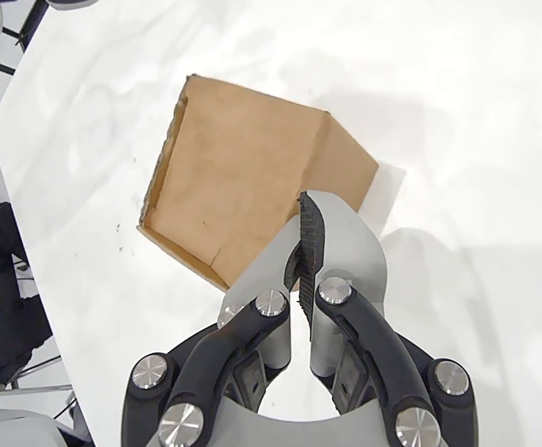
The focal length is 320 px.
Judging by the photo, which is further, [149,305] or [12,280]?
[12,280]

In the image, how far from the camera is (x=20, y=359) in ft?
2.979

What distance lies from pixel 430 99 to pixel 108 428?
375 mm

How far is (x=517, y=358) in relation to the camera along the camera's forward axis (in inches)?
5.38

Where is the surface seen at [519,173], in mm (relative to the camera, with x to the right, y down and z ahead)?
(121, -24, 139)

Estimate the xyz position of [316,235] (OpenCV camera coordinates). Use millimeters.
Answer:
(13, 4, 102)

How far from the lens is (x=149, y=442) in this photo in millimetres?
61

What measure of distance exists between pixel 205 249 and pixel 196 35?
0.702 feet

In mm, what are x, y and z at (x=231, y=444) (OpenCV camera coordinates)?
(-8, 40, 59)

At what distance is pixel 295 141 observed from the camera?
0.376ft

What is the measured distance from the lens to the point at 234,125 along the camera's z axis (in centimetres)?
14.0

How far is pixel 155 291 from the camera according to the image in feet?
0.923

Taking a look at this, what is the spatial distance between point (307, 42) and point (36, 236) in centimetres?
38.2

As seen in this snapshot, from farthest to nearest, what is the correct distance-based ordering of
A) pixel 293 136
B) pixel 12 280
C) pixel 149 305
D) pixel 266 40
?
pixel 12 280, pixel 149 305, pixel 266 40, pixel 293 136

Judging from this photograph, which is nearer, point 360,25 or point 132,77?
point 360,25

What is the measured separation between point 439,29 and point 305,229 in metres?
0.151

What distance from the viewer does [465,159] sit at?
0.154m

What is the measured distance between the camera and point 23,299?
2.968ft

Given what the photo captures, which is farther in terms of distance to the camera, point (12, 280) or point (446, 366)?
point (12, 280)

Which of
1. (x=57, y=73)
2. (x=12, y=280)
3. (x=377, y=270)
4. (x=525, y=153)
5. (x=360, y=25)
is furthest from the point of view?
(x=12, y=280)

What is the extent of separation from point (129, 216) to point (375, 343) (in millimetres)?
284

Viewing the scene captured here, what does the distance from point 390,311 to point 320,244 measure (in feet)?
0.328

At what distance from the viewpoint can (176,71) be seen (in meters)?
0.283
